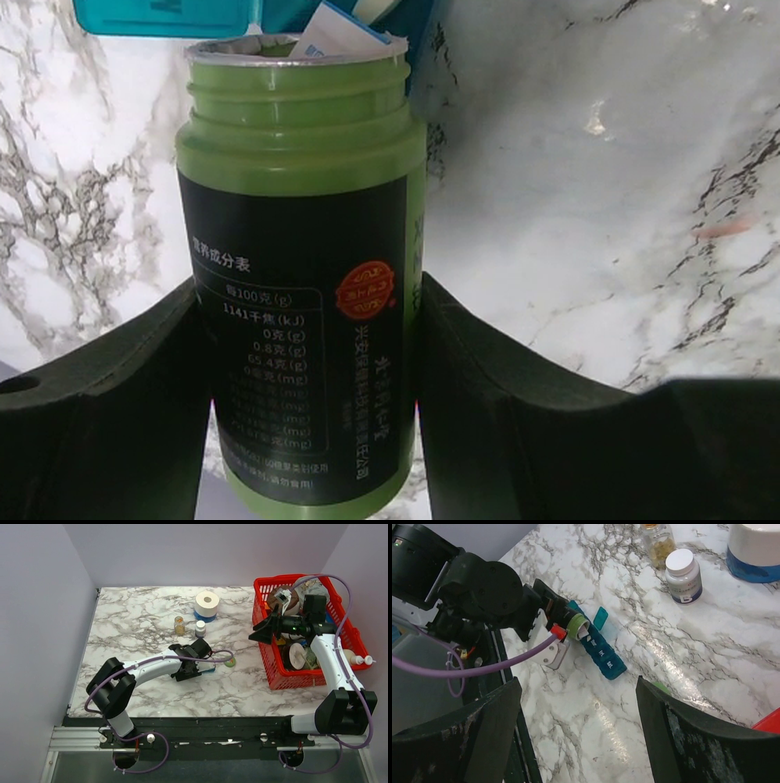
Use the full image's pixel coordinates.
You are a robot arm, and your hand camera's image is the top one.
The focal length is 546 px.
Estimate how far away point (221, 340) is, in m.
0.11
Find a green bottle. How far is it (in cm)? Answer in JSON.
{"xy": [303, 287], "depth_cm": 9.7}
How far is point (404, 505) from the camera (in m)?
0.37
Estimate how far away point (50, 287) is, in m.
0.35
